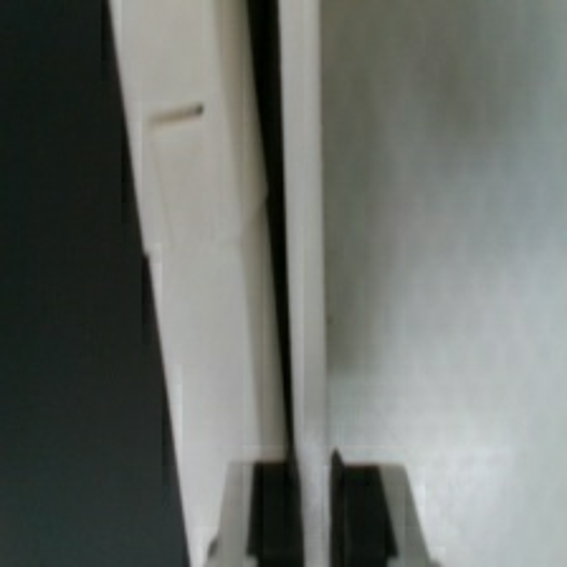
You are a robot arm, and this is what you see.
### Which is nearer to us in this shot, point (110, 87) or point (69, 525)?
Point (110, 87).

### Which is nearer to us in this shot, point (203, 312) or point (41, 310)?
Point (203, 312).

### Which is nearer to us in this shot, point (105, 84) or point (132, 148)?
Point (132, 148).

### What is the depth value of point (193, 173), in m? No need to be exact.
Approximately 0.08 m.

### Let me check the distance from point (110, 87) to point (132, 148). Measure in m. No need to be exact.
Approximately 0.03 m.

